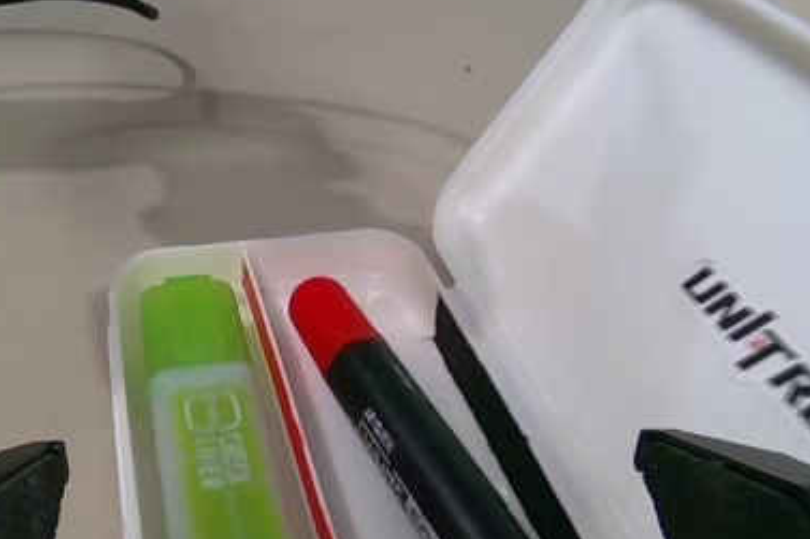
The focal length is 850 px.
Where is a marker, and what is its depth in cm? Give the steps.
Location: (452, 516)
Endpoints: (412, 519), (485, 474)
Apparent size = sqrt((485 - 412)^2 + (519 - 474)^2) = 86 px
Real size: about 1.8 cm
Depth = focal length * real size / apparent size = 850 * 1.8 / 86 = 17.8 cm
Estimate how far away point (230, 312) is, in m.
0.216
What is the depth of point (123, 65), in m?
0.373
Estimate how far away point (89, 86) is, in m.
0.357
